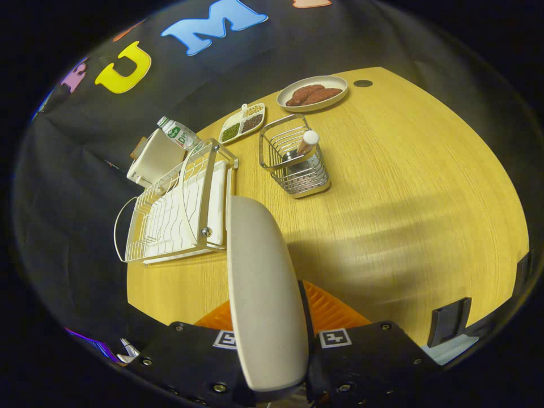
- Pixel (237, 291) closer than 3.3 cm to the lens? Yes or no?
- no
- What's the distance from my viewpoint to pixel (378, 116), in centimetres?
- 27.6 cm
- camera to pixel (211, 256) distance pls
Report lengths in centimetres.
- 32.5 cm
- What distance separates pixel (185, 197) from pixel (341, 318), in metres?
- 0.466 m
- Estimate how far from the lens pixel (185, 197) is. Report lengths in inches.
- 17.7 in
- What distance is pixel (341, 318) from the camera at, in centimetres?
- 7.8 cm
